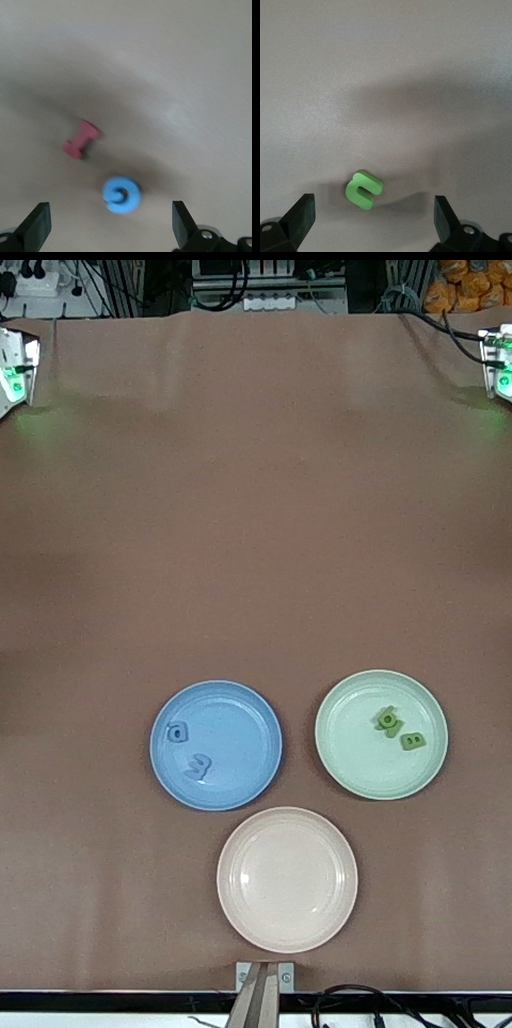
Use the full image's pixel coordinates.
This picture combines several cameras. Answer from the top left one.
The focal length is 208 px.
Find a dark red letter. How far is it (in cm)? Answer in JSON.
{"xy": [81, 139], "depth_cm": 17.7}
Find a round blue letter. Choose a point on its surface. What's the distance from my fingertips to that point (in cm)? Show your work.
Where the fingertips would meet: pixel (111, 204), depth ~ 16.4 cm
Round blue letter: pixel (121, 194), depth ~ 18.6 cm
Ahead = object depth - fingertip depth = 18.6 - 16.4 = 2.2 cm
Right of the fingertips ~ 0.8 cm
Down from the fingertips ~ -0.1 cm
Total distance = sqrt(ahead**2 + right**2 + down**2) = sqrt(2.2**2 + 0.8**2 + (-0.1)**2) = 2.3 cm
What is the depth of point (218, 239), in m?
0.101
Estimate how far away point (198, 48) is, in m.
0.175
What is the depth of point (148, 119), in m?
0.183
